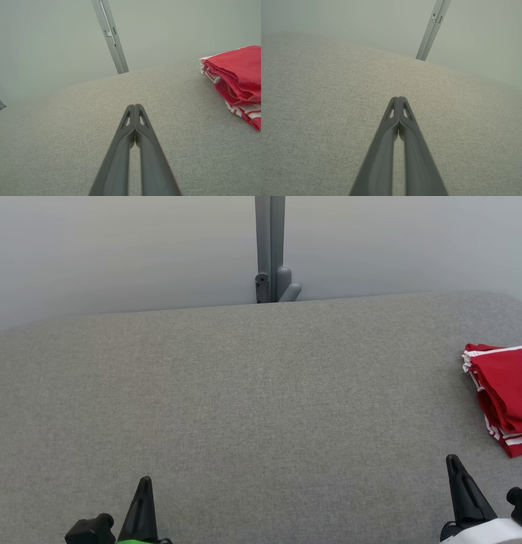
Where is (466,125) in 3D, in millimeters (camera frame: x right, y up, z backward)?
(152, -55, -262)

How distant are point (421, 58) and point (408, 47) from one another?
0.11m

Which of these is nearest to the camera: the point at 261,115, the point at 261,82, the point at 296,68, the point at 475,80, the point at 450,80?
the point at 261,115

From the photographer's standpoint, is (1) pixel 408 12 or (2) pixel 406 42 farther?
(2) pixel 406 42

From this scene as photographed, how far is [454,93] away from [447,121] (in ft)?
0.37

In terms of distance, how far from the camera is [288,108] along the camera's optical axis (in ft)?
0.66

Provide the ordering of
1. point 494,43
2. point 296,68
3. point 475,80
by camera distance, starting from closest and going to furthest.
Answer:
point 296,68 < point 475,80 < point 494,43

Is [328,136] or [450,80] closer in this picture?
[328,136]

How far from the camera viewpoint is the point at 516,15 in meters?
0.62

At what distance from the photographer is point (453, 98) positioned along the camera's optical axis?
321 millimetres

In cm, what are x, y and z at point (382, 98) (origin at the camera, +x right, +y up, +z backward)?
(-1.7, -0.1, -26.1)

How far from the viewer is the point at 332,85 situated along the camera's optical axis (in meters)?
0.26

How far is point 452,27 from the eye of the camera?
0.69 m

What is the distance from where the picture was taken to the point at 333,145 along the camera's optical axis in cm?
18.0

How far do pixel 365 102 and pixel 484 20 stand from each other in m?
0.79

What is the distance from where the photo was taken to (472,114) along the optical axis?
28.9 cm

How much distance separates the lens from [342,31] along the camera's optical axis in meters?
0.72

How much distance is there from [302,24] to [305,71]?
0.63 m

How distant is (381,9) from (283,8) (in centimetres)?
51.2

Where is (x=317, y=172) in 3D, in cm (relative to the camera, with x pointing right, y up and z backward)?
(-8.7, -8.8, -15.7)

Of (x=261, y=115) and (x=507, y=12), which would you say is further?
(x=507, y=12)

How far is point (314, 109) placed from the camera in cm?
20.9

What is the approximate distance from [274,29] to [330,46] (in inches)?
25.05
